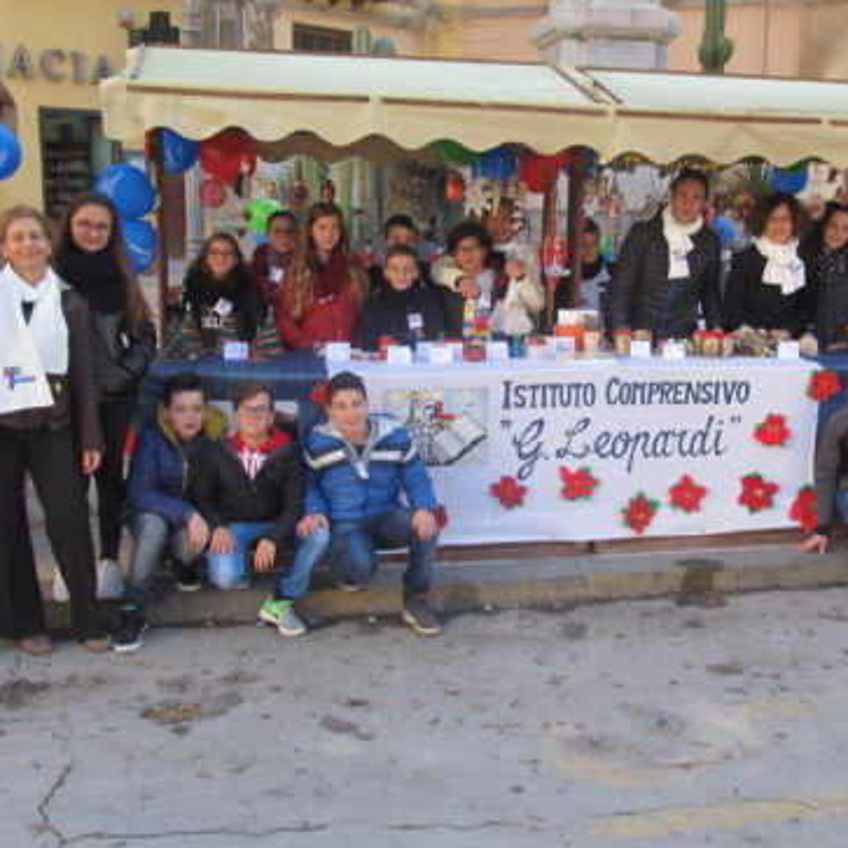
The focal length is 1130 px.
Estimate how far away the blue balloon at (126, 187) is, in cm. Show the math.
Opposite edges: (95, 190), (155, 190)
Actual size ~ 31.7 cm
Size in pixels = 155 - 95 = 60 px
Distance = focal length * actual size / size in pixels = 1130 * 31.7 / 60 = 597.0 cm
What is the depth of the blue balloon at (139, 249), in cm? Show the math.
Opposite edges: (130, 220), (145, 273)
Actual size ~ 30.3 cm
Size in pixels = sqrt((145 - 130)**2 + (273 - 220)**2) = 55 px
Distance = focal length * actual size / size in pixels = 1130 * 30.3 / 55 = 622.5 cm
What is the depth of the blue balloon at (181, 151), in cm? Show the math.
Opposite edges: (176, 132), (176, 174)
Actual size ~ 23.2 cm
Size in pixels = 174 - 132 = 42 px
Distance = focal length * actual size / size in pixels = 1130 * 23.2 / 42 = 624.2 cm
